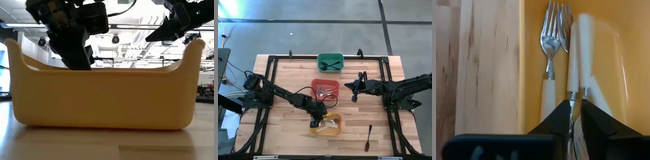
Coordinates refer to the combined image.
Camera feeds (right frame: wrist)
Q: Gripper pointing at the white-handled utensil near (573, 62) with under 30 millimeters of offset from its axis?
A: Yes
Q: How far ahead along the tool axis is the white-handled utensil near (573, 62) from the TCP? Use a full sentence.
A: To be level with the white-handled utensil near (573, 62), the gripper must still advance 2.4 inches.
